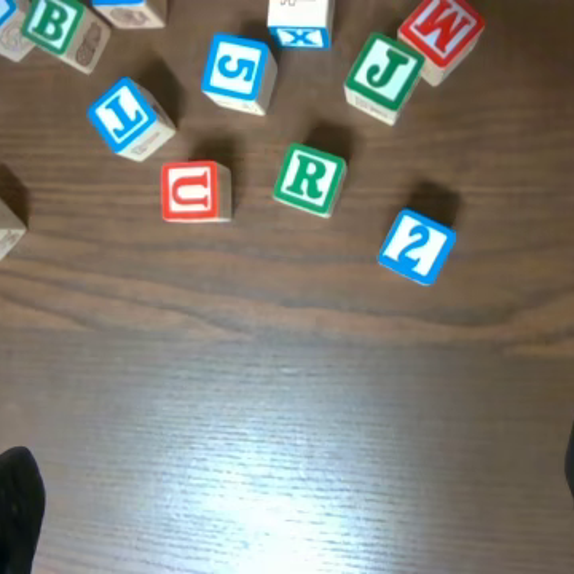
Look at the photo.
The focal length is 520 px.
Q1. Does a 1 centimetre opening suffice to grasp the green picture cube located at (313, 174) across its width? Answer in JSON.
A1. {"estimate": false}

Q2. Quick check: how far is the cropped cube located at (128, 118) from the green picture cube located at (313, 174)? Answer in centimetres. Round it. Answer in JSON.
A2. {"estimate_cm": 10}

